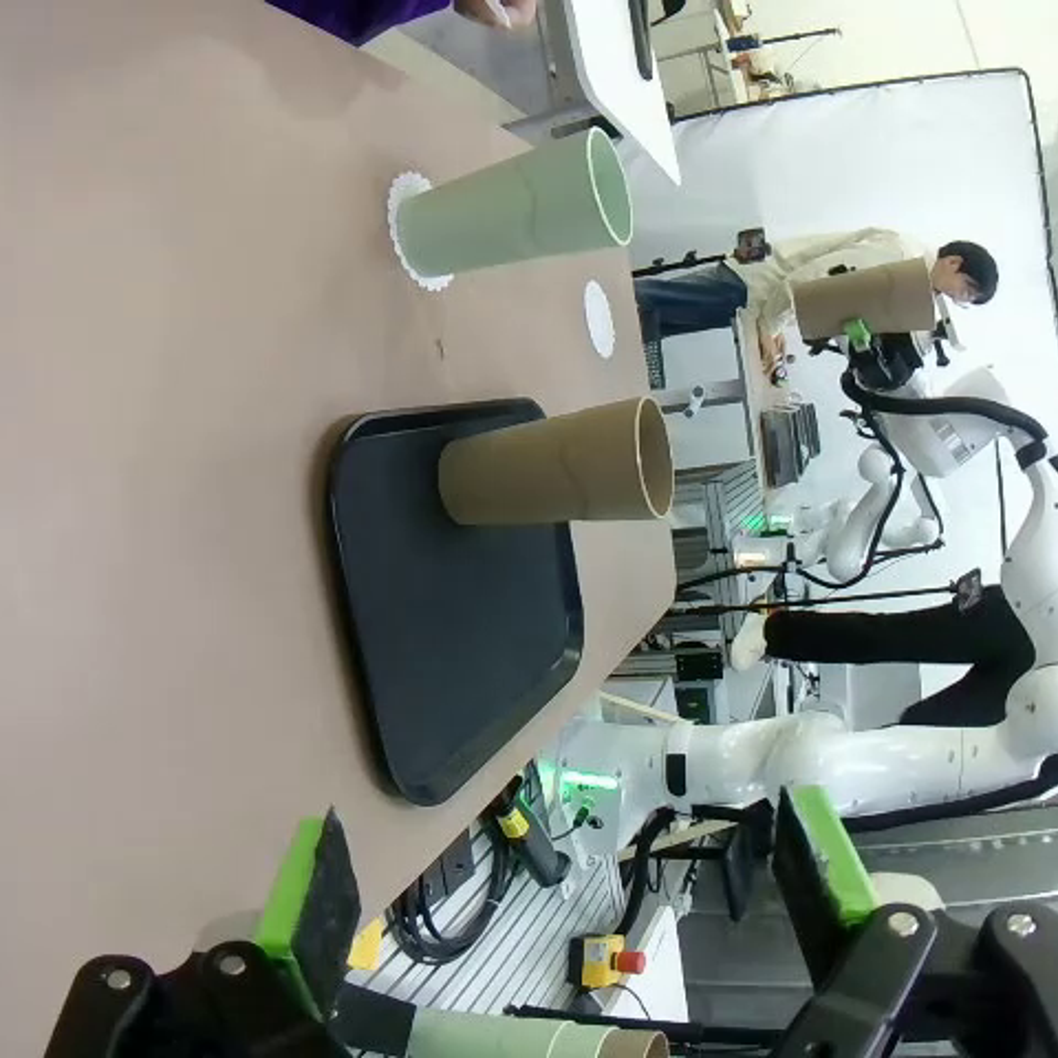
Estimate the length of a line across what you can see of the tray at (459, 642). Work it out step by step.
Actual size ≈ 26.5 cm
Opposite edges: (426, 408), (487, 762)
Size in the image = √((487 - 426)² + (762 - 408)²) = 359 px
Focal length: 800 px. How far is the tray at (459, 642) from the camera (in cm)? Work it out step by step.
Distance = focal length × actual size / size in the image = 800 × 26.5 / 359 = 59.1 cm
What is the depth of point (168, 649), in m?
0.34
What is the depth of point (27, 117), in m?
0.26
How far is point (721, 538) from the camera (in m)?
2.54
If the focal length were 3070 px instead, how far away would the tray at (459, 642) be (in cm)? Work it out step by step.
Distance = focal length × actual size / size in the image = 3070 × 26.5 / 359 = 226.6 cm
